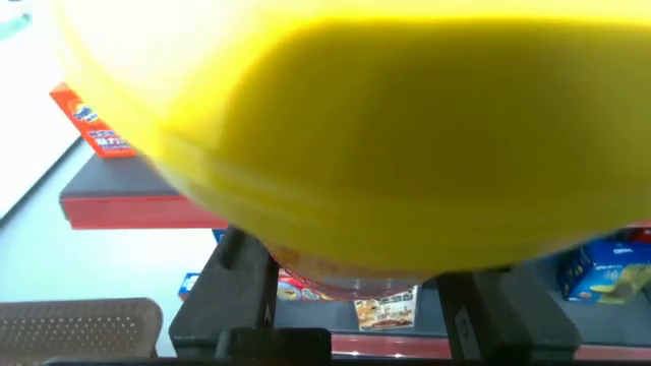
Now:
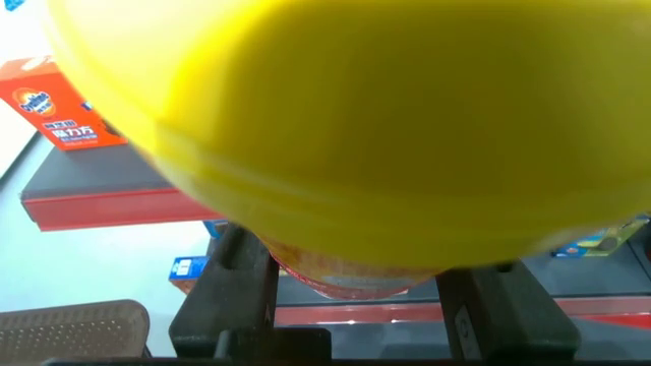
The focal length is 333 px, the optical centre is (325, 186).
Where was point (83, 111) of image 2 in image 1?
hidden
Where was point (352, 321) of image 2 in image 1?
[355, 352]
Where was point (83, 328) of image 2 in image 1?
[99, 323]
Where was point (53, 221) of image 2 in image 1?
[85, 220]
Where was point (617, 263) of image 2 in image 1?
[635, 314]
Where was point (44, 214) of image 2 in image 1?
[77, 213]
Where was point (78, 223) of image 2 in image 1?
[107, 224]
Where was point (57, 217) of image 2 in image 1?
[88, 216]
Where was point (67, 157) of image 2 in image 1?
[105, 163]
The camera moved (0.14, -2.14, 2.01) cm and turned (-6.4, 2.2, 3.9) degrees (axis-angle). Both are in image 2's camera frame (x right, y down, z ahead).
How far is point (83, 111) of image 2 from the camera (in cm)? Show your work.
Match in image 1: hidden, so can't triangulate
Depth by eye ≈ 35.4 cm
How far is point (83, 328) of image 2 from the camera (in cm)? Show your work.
Match in image 1: (99, 323)
Lens distortion: small
With the camera's turn undone = (99, 323) rotated by (6.4, -2.2, -3.9) degrees = (98, 299)
Disparity in y = 299 − 328 = -29 px
Pixels from centre = 299 − 186 = 113 px
Depth = (focal length × move down − pixels from centre × move ahead) ÷ disparity = (333 × (-2.14) − 113 × 2.01) ÷ (-29) = (-712.62 − 227.13) ÷ (-29) = -939.75 ÷ (-29) = 32.4 cm
